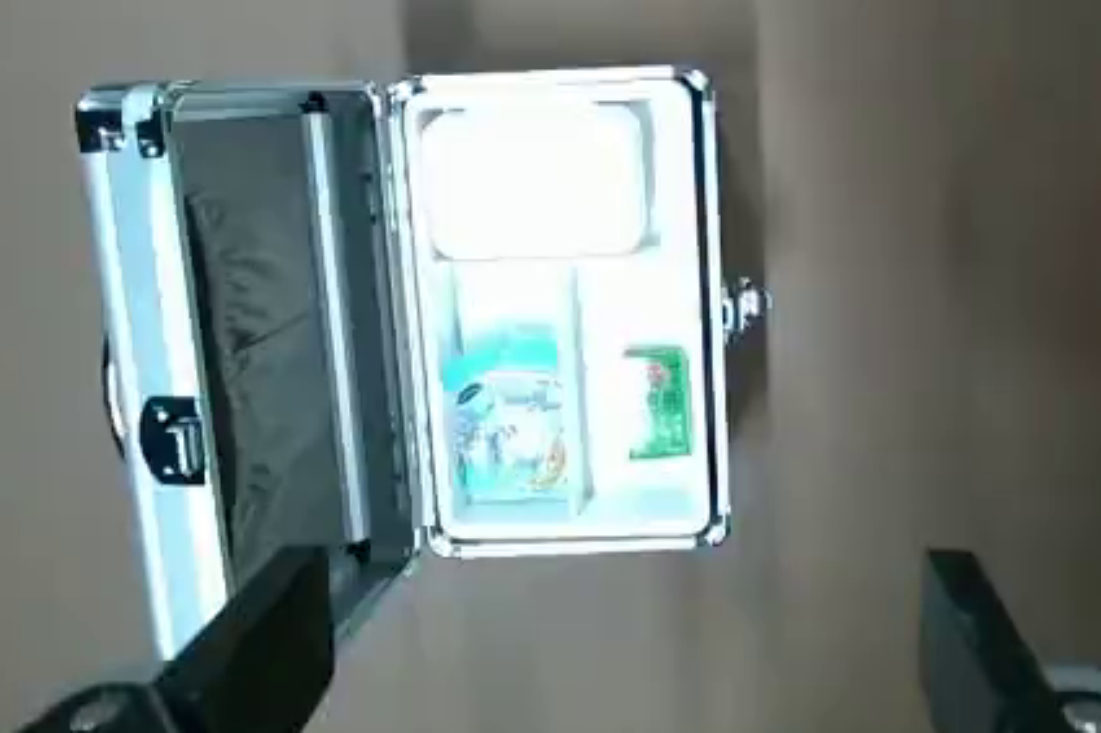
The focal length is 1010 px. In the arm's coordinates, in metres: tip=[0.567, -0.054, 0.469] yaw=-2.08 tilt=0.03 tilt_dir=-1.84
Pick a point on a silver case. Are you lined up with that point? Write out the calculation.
Silver case: pixel (433, 317)
Spot straight below the gripper: (664, 251)
Offset right in the picture ~ -0.121 m
Offset up in the picture ~ -0.034 m
Picture right, in the arm's axes = (cos(yaw), sin(yaw)) = (cos(-2.08), sin(-2.08)) = (-0.487, -0.873)
Picture up, in the arm's axes = (-sin(yaw), cos(yaw)) = (0.873, -0.487)
Move = offset right * picture right + offset up * picture up = -0.121 * (-0.487, -0.873) + (-0.034) * (0.873, -0.487) = (0.029, 0.122) m
Target = tip + move = (0.567, -0.054) + (0.029, 0.122) = (0.596, 0.068) m
Distance to move = sqrt(0.029**2 + 0.122**2) = 0.125 m
Lined up (within 0.02 m)? 0.125 >= 0.02, so no
